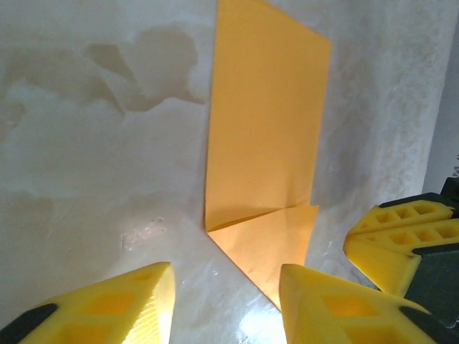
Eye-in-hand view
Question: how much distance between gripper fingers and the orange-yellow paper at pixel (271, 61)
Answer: approximately 10.2 cm

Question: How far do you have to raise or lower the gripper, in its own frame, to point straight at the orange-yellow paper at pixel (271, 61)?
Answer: 6.1 cm up

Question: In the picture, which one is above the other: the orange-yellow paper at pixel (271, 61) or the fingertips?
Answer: the orange-yellow paper at pixel (271, 61)

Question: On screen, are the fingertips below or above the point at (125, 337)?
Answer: above

